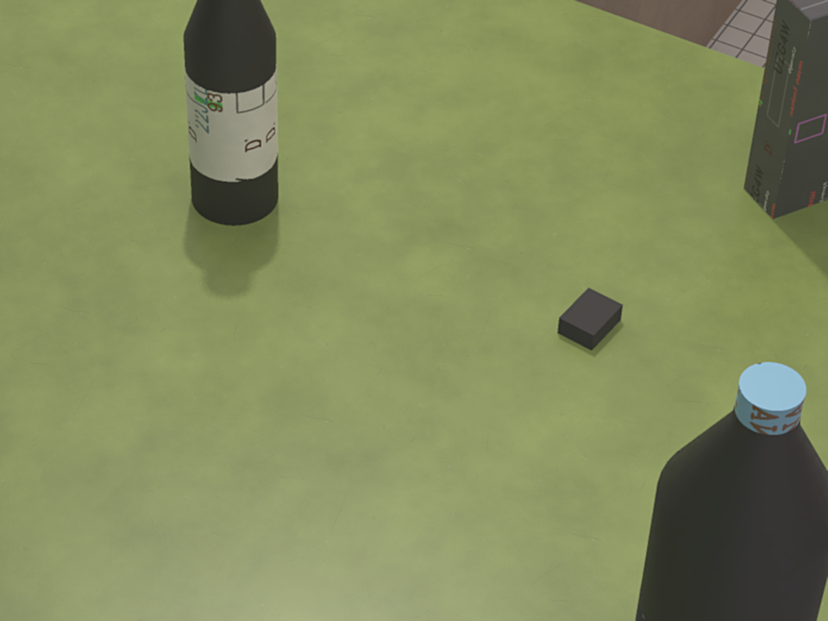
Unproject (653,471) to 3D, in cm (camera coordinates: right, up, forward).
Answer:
(14.7, -9.9, 139.7)

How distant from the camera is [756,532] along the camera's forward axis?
1037 mm

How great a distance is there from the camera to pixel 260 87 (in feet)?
4.822

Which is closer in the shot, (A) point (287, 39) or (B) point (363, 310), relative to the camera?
(B) point (363, 310)

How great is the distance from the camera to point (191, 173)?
153.9cm

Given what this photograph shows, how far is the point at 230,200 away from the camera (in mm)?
1528

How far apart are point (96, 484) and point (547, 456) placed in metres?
0.276

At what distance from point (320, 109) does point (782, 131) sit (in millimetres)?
336

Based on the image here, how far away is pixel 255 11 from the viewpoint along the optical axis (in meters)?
1.443

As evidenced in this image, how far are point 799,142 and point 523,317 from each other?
22.3 centimetres

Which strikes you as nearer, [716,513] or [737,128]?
[716,513]

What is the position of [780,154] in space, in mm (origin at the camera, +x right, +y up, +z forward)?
(247, 105, 1528)

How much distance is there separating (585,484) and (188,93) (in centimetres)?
36.7

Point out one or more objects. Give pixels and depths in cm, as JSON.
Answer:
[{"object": "block", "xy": [590, 318], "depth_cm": 147.0}]

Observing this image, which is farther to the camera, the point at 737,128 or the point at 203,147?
the point at 737,128

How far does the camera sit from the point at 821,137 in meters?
1.531

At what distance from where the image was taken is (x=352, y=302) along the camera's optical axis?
58.84 inches

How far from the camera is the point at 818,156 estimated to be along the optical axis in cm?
154.3
